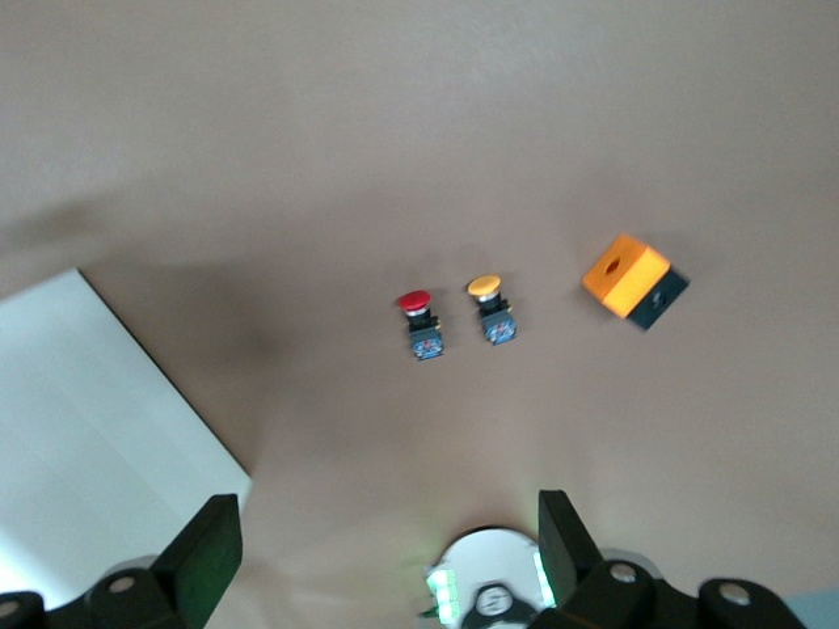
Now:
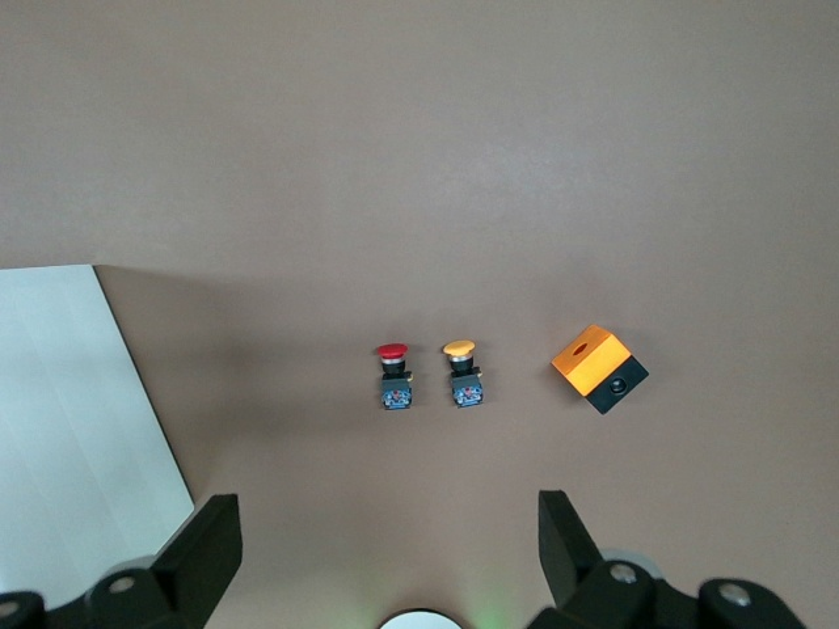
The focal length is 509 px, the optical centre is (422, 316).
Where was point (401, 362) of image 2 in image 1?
[426, 311]
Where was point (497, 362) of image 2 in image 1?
[525, 290]
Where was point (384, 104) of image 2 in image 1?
[352, 21]
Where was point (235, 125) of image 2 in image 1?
[186, 81]
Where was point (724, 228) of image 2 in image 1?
[763, 99]
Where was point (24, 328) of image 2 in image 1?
[31, 363]
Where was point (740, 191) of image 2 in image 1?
[781, 51]
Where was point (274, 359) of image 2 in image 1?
[294, 329]
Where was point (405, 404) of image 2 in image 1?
[438, 351]
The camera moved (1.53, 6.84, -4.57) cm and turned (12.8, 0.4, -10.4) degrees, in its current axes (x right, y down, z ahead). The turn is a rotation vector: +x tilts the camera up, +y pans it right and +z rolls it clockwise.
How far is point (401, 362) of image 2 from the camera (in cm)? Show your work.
In image 1: (426, 311)
Lens distortion: small
With the camera's turn undone = (426, 311) rotated by (-12.8, -0.4, 10.4) degrees = (413, 426)
Disparity in y = 426 − 362 = 64 px
Pixels from centre = 426 − 316 = 110 px
Depth = (focal length × move down − pixels from centre × move ahead) ÷ disparity = (509 × 6.84 − 110 × (-4.57)) ÷ 64 = (3481.56 − (-502.7)) ÷ 64 = 3984.26 ÷ 64 = 62.3 cm
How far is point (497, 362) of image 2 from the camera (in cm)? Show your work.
In image 1: (525, 290)
Lens distortion: small
With the camera's turn undone = (525, 290) rotated by (-12.8, -0.4, 10.4) degrees = (516, 423)
Disparity in y = 423 − 362 = 61 px
Pixels from centre = 423 − 316 = 107 px
Depth = (focal length × move down − pixels from centre × move ahead) ÷ disparity = (509 × 6.84 − 107 × (-4.57)) ÷ 61 = (3481.56 − (-488.99)) ÷ 61 = 3970.55 ÷ 61 = 65.1 cm
